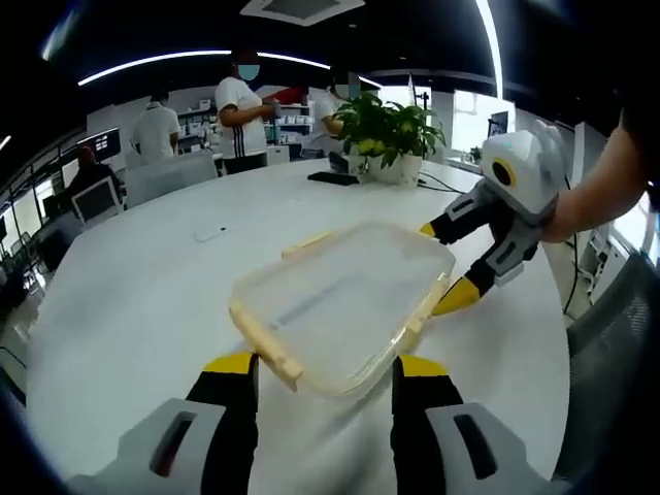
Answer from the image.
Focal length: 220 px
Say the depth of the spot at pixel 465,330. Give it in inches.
7.3 in

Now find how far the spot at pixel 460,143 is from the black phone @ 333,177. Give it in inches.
206.4 in

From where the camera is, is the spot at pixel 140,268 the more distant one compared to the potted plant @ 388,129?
Nope

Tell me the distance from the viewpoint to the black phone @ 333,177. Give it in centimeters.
69.8 cm

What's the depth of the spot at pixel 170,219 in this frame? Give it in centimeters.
44.8 cm

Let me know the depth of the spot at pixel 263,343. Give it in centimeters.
10.5 cm

